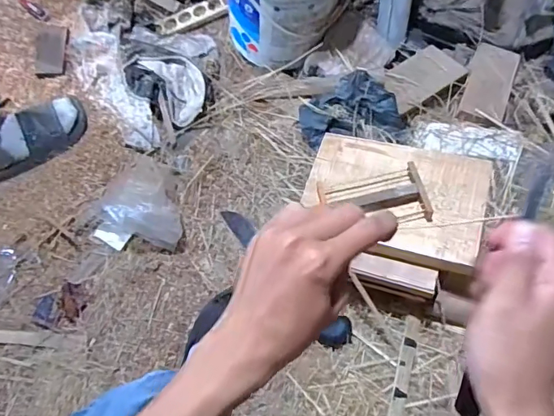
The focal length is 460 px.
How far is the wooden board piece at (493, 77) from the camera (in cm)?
110.5
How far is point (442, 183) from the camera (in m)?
0.761
